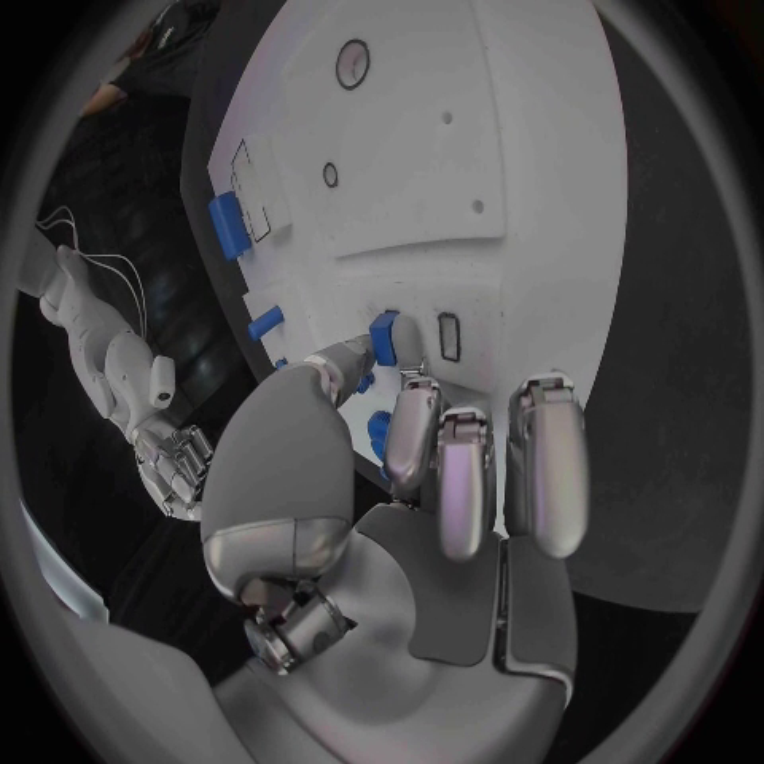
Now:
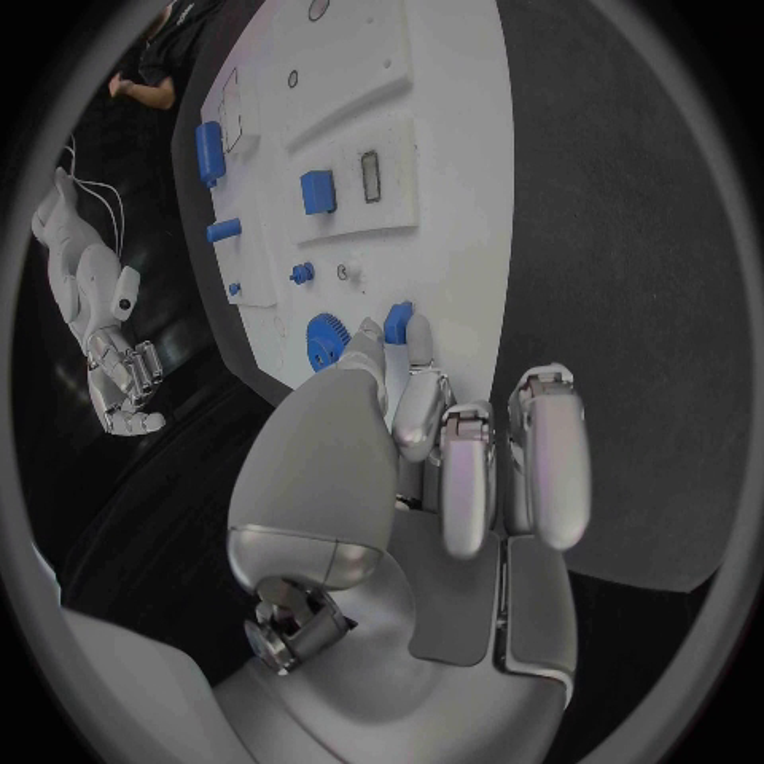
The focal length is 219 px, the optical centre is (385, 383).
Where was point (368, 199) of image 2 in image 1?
[445, 356]
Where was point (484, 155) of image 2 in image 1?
[573, 345]
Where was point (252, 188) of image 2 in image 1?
[290, 276]
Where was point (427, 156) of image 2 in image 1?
[513, 329]
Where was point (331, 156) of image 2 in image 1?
[399, 298]
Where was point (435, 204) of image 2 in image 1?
[515, 374]
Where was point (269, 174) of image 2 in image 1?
[311, 271]
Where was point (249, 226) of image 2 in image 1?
[293, 318]
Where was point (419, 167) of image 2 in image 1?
[503, 337]
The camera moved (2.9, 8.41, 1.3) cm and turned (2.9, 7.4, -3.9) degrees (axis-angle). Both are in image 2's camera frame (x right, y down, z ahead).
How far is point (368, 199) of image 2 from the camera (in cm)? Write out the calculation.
In image 1: (445, 356)
Lens distortion: too large to triangulate
Depth ≈ 11.3 cm
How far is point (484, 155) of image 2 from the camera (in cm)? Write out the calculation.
In image 1: (573, 345)
Lens distortion: too large to triangulate
Depth ≈ 7.7 cm
